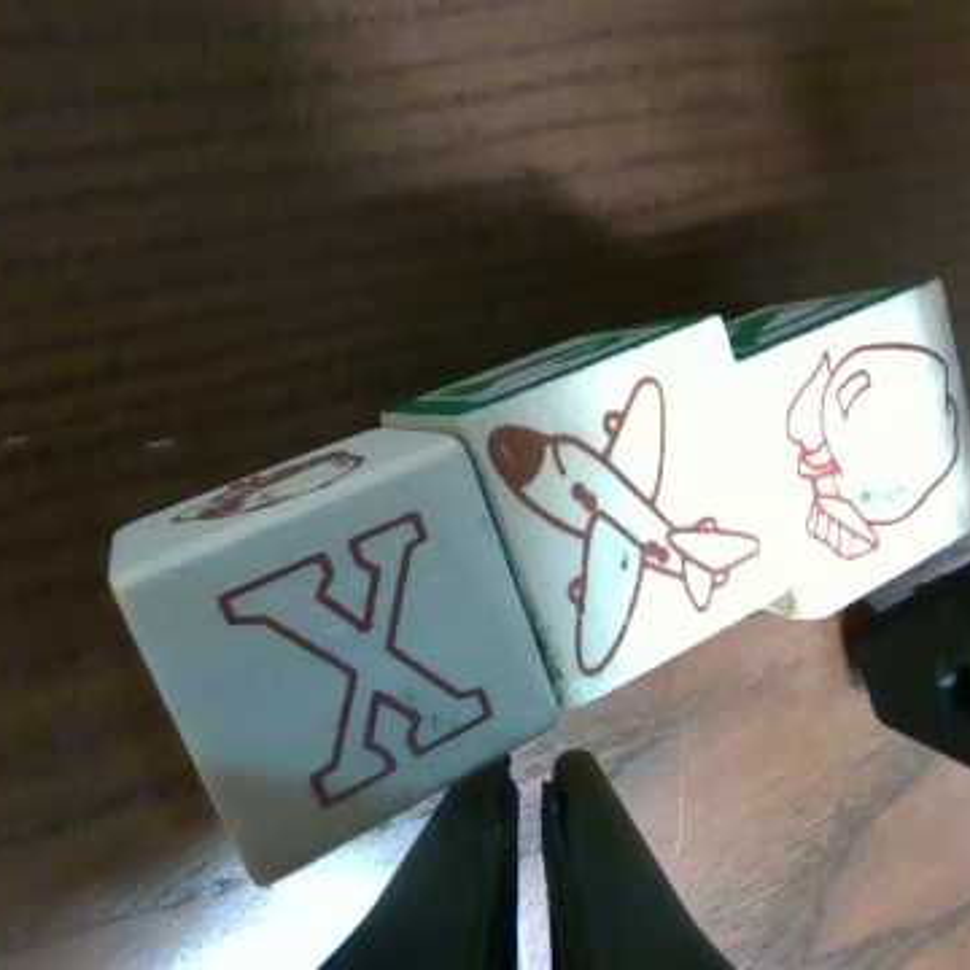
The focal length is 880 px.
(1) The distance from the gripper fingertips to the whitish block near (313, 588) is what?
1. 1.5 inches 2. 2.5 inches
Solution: 1
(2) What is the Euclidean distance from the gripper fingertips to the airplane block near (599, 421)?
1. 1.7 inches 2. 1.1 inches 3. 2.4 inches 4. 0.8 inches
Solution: 1
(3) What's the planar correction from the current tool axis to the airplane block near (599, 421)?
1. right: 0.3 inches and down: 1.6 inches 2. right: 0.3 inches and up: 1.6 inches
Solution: 2
